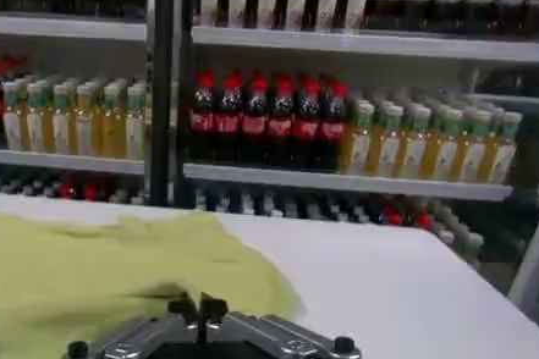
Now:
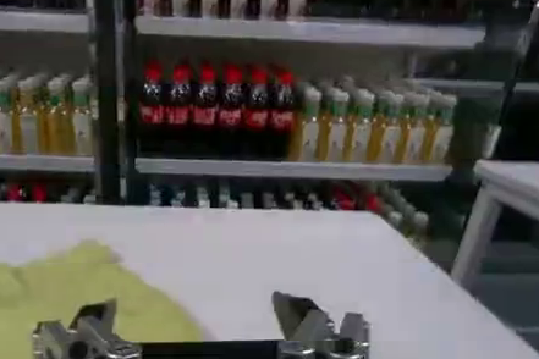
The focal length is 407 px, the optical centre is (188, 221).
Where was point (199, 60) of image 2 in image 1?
[251, 70]
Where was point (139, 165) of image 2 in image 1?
[187, 170]
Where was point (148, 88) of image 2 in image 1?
[199, 95]
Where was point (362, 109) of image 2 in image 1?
[417, 123]
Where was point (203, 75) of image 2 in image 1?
[254, 84]
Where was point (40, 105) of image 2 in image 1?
[96, 109]
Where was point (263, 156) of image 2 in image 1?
[310, 167]
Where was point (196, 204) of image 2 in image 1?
[240, 211]
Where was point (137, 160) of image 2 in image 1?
[185, 165]
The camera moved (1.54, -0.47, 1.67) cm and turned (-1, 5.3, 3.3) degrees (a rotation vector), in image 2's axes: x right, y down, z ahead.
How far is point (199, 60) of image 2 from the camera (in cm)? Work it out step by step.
Match in image 1: (251, 70)
Lens distortion: small
With the camera's turn undone = (251, 70) rotated by (1, -5.3, -3.3) degrees = (204, 61)
Parallax in x = 204 - 199 = 5 px, too small to triangulate
Depth ≈ 125.6 cm
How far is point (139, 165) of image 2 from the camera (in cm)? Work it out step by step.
Match in image 1: (187, 170)
Lens distortion: small
With the camera's turn undone = (187, 170) rotated by (1, -5.3, -3.3) degrees = (146, 164)
Parallax in x = 146 - 139 = 7 px, too small to triangulate
Depth ≈ 108.5 cm
